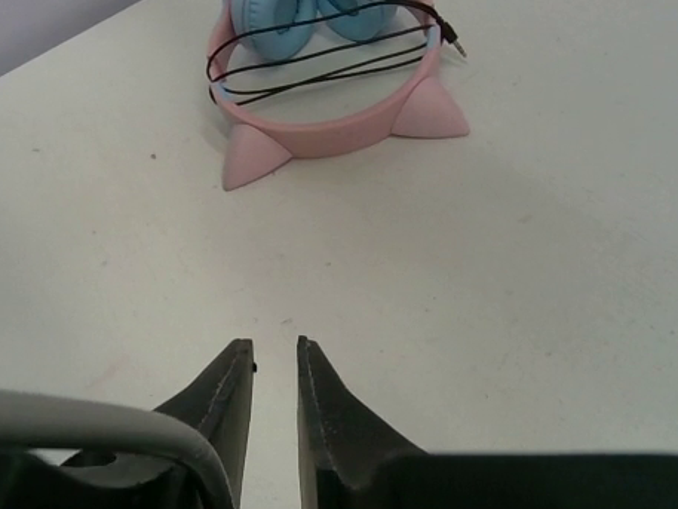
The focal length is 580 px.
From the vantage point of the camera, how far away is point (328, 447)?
79 millimetres

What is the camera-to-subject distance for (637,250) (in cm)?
32.5

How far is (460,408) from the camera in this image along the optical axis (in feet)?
0.928

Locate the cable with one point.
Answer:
(195,468)

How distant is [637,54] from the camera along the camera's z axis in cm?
42.7

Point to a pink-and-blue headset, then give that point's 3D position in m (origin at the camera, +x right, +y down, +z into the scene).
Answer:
(327, 60), at (-0.011, -0.158, 0.486)

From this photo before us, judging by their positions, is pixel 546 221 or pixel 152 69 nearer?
pixel 546 221

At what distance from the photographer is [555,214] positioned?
13.74 inches

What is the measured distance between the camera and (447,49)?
18.45 inches

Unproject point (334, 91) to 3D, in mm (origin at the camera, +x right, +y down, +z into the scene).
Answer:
(-4, -126, 459)

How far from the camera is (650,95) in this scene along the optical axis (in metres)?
0.398

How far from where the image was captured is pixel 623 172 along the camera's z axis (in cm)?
36.1

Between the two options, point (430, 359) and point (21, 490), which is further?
point (430, 359)

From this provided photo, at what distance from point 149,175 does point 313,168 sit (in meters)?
0.129

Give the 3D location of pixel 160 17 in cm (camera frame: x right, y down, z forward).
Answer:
(-18.1, -24.0, 58.9)

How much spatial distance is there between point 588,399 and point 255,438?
0.162 metres

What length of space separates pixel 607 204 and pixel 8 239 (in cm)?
40.9

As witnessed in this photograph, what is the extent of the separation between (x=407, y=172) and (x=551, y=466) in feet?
1.195

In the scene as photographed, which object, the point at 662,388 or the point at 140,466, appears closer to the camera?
the point at 140,466
